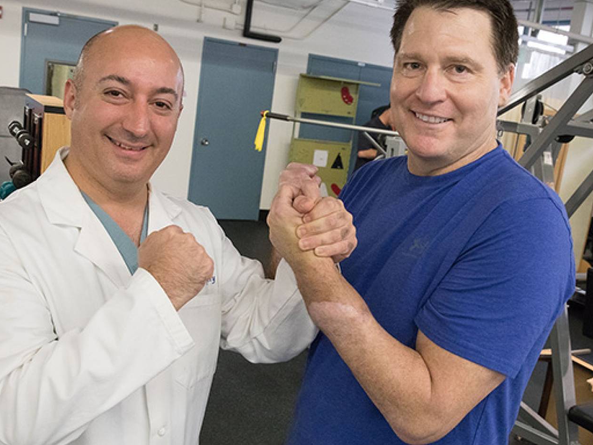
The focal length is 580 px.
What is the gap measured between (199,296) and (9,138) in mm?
4063

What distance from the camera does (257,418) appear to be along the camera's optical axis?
314cm

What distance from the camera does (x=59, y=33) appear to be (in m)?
5.98

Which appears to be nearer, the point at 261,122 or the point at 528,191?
the point at 528,191

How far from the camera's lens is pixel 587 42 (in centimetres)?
719

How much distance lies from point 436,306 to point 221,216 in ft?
21.5

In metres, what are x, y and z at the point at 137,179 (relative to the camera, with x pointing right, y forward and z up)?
(-0.36, 1.28, 0.10)

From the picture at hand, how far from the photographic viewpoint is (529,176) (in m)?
1.09

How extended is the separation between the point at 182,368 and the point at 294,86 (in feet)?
21.7

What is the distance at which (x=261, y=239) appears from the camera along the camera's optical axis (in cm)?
679

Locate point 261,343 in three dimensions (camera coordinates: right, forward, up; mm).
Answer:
(-87, 1396, -295)

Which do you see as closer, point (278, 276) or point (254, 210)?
point (278, 276)

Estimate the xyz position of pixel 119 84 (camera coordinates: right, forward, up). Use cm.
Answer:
(-37, 121, 29)

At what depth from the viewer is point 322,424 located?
120 cm

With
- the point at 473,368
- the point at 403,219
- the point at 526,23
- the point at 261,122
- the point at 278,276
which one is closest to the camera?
the point at 473,368

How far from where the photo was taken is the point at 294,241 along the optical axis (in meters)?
1.06

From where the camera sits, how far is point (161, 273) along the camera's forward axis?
3.15 feet

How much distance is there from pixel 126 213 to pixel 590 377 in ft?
9.39

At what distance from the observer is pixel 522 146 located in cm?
673

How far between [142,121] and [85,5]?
18.3ft

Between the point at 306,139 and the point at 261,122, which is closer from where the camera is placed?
the point at 261,122

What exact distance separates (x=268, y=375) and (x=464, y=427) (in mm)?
2726

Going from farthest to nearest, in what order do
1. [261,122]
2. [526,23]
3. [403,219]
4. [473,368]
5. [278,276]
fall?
1. [526,23]
2. [261,122]
3. [278,276]
4. [403,219]
5. [473,368]
